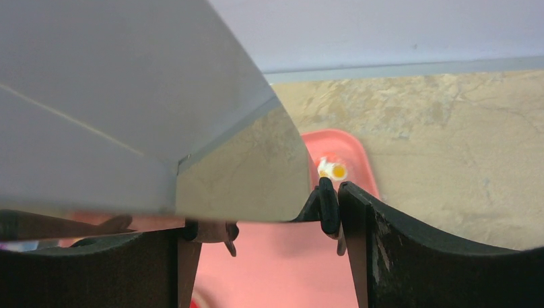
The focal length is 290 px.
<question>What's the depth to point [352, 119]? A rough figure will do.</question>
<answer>Depth: 31 cm.</answer>
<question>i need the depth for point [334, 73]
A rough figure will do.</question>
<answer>The depth is 35 cm.</answer>
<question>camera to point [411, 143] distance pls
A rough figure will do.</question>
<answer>The camera is 29 cm from point [411, 143].</answer>
